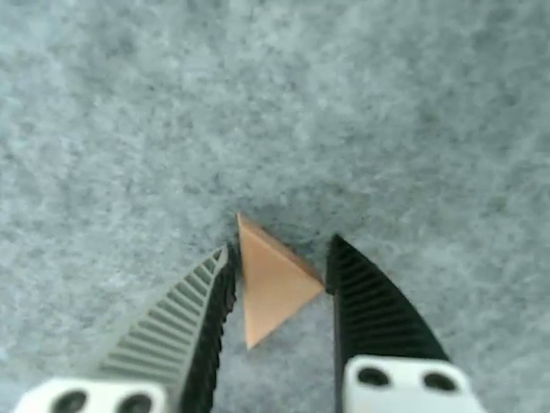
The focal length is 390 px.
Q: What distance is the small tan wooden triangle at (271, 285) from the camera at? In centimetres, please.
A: 11.8 cm.
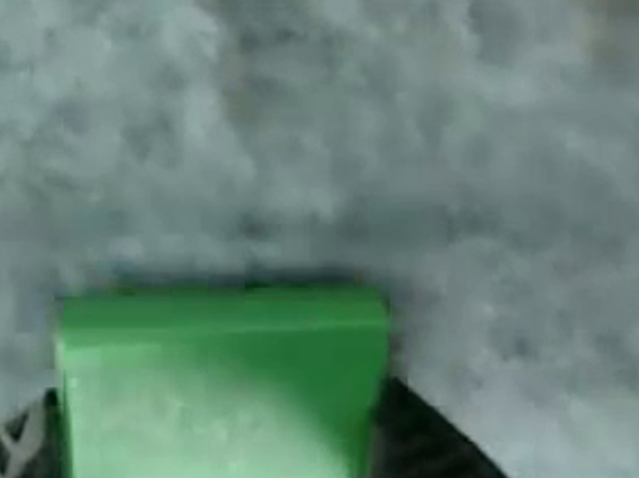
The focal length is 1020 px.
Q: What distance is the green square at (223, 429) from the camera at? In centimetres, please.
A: 11.4 cm.
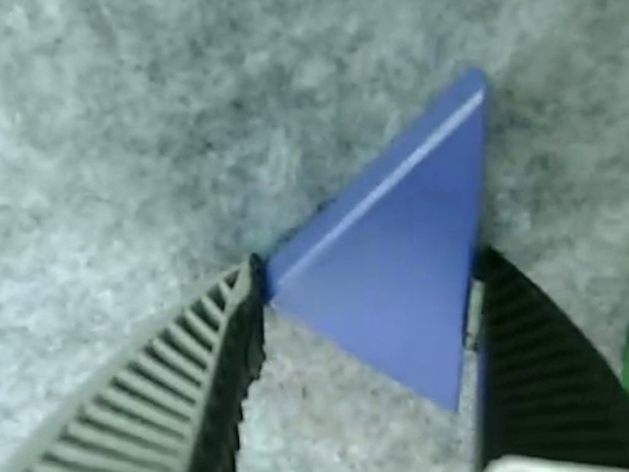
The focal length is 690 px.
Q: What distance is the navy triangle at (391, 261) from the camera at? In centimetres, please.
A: 11.1 cm.
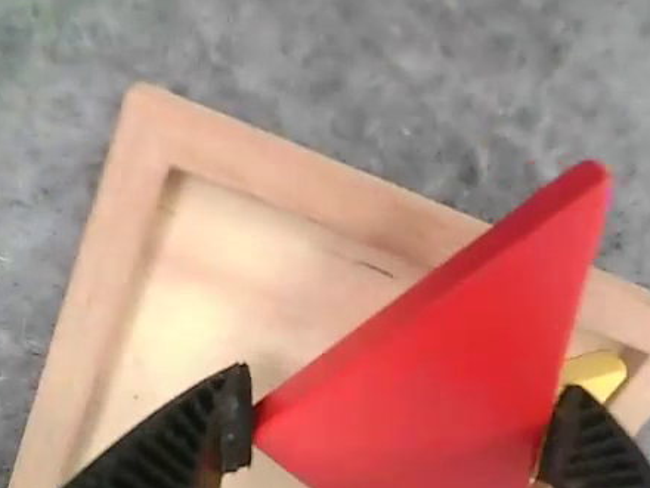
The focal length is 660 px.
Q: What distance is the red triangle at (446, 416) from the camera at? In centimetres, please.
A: 10.9 cm.
